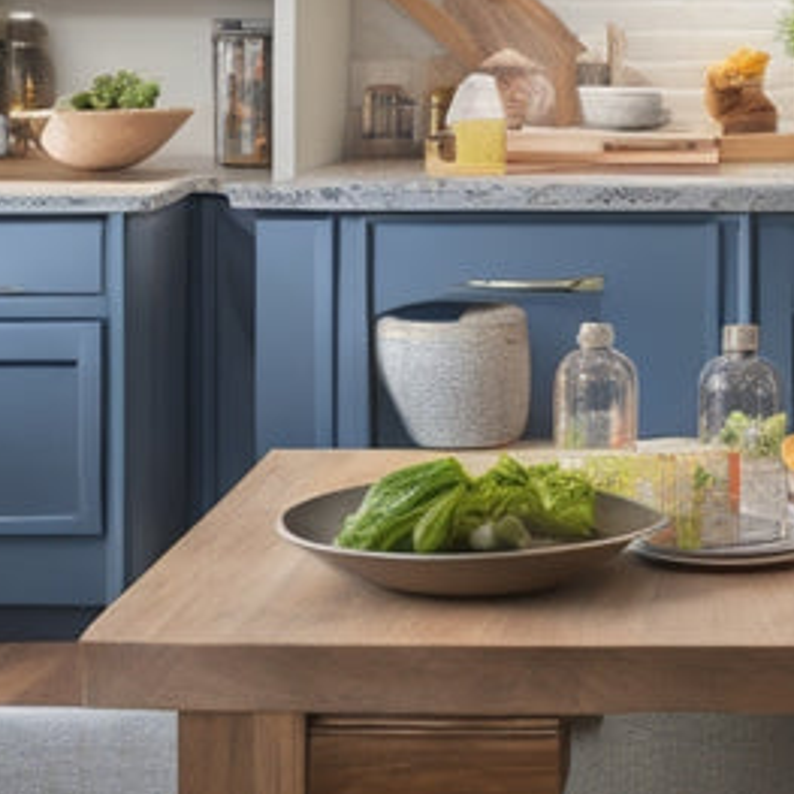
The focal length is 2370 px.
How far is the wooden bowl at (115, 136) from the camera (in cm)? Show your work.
Endpoints: (38, 133), (181, 131)
Real size ≈ 32.1 cm
Apparent size = sqrt((181 - 38)^2 + (133 - 131)^2) = 143 px
Distance = focal length * real size / apparent size = 2370 * 32.1 / 143 = 532.0 cm
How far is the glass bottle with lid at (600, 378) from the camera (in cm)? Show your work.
Endpoints: (595, 321), (595, 451)
Real size ≈ 16.0 cm
Apparent size = 451 - 321 = 130 px
Distance = focal length * real size / apparent size = 2370 * 16.0 / 130 = 291.7 cm
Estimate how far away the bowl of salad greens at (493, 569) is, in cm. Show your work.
Endpoints: (279, 516), (656, 533)
Real size ≈ 38.9 cm
Apparent size = sqrt((656 - 279)^2 + (533 - 516)^2) = 377 px
Distance = focal length * real size / apparent size = 2370 * 38.9 / 377 = 244.5 cm
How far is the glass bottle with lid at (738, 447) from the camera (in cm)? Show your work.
Endpoints: (739, 323), (743, 544)
Real size ≈ 25.7 cm
Apparent size = sqrt((743 - 739)^2 + (544 - 323)^2) = 221 px
Distance = focal length * real size / apparent size = 2370 * 25.7 / 221 = 275.6 cm
